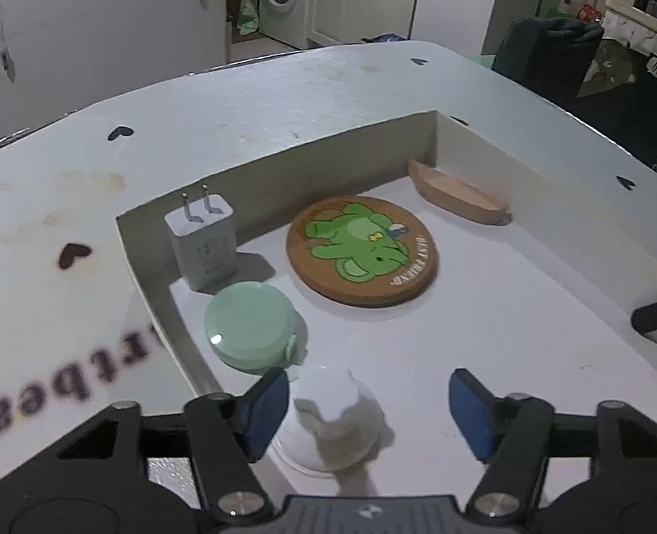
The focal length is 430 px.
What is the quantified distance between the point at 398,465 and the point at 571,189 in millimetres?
323

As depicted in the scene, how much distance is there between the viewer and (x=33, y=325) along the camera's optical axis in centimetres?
22.9

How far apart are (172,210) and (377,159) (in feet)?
0.540

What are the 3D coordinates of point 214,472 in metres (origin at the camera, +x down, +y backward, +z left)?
(0.036, -0.070, 0.021)

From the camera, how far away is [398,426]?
0.202 m

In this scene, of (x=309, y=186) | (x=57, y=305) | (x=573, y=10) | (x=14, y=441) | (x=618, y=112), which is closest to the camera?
(x=14, y=441)

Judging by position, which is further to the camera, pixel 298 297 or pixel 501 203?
pixel 501 203

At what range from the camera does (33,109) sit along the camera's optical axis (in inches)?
32.48

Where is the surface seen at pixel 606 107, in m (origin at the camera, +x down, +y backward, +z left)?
(-0.600, -1.278, -1.003)

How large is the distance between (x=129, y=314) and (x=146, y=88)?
0.337 meters

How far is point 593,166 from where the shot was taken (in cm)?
41.3

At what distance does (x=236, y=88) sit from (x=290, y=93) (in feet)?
0.211

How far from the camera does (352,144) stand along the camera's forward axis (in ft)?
1.017

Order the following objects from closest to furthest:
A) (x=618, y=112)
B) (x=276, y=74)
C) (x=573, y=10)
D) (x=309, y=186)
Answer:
(x=309, y=186) < (x=276, y=74) < (x=618, y=112) < (x=573, y=10)

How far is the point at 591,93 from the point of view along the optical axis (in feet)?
4.314

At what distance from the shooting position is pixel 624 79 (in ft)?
3.835

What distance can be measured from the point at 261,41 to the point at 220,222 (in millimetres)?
2963

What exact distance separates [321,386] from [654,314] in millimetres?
232

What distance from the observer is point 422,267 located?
0.267 meters

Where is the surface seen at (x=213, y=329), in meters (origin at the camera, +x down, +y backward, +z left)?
(0.032, -0.219, 0.060)

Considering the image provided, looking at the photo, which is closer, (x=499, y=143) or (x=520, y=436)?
(x=520, y=436)

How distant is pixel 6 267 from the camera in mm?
259

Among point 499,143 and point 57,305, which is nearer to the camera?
point 57,305
